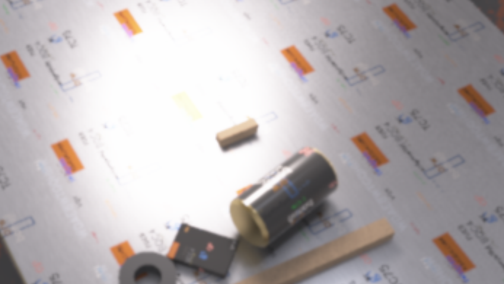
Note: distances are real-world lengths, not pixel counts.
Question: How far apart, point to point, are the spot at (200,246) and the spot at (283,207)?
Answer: approximately 10.7 cm

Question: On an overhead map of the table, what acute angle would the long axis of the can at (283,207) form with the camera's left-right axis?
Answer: approximately 43 degrees

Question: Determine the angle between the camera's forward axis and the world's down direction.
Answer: approximately 37 degrees

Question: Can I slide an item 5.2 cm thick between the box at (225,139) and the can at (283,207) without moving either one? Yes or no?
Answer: yes

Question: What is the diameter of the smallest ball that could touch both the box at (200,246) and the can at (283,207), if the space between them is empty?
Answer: approximately 0.9 cm

